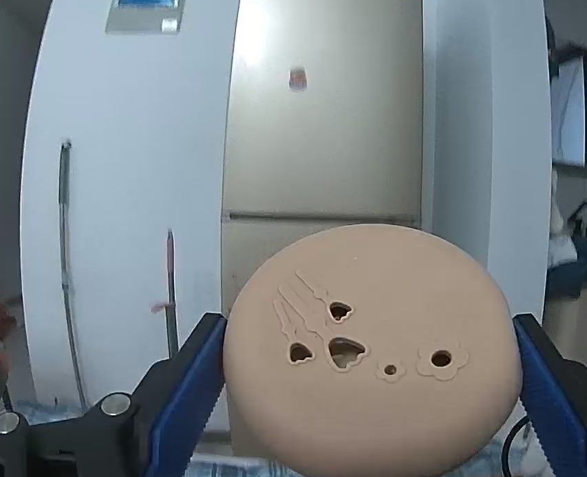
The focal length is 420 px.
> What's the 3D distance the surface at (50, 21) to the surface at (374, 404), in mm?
1996 mm
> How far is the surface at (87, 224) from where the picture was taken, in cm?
153.2 cm
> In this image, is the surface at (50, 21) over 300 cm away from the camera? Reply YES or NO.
NO
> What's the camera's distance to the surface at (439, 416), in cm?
8.5 cm
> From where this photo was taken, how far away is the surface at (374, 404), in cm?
9.0 cm
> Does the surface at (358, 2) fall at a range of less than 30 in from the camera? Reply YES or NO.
NO
